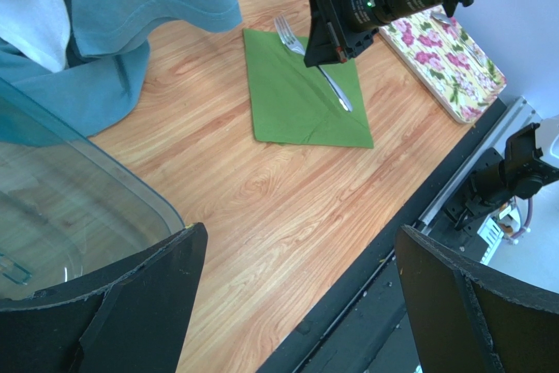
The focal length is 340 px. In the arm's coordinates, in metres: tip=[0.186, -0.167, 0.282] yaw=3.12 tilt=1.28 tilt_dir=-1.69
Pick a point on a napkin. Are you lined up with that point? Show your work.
Napkin: at (300, 104)
Where the gripper would land if it went straight down: (220, 290)
Offset right in the image ~ 0.092 m
Offset up in the image ~ 0.279 m
Image right, in the arm's axes = (cos(yaw), sin(yaw)) = (cos(3.12), sin(3.12)) = (-1.000, 0.022)
Image up, in the arm's axes = (-sin(yaw), cos(yaw)) = (-0.022, -1.000)
Move = offset right * image right + offset up * image up = 0.092 * (-1.000, 0.022) + 0.279 * (-0.022, -1.000) = (-0.098, -0.277) m
New position = tip + move = (0.186, -0.167) + (-0.098, -0.277) = (0.088, -0.444) m
Distance to move = sqrt((-0.098)**2 + (-0.277)**2) = 0.294 m
Lined up (within 0.02 m)? 0.294 >= 0.02, so no
